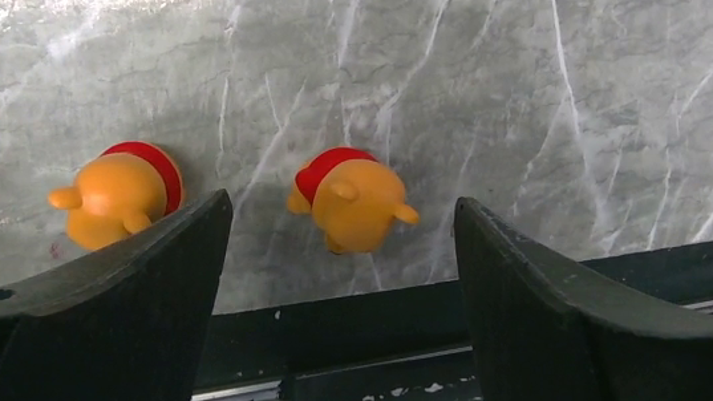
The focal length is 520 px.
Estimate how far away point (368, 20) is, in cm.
17.5
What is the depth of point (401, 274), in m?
0.188
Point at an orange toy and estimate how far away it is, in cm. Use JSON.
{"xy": [128, 187], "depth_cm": 12.8}
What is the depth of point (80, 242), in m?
0.130
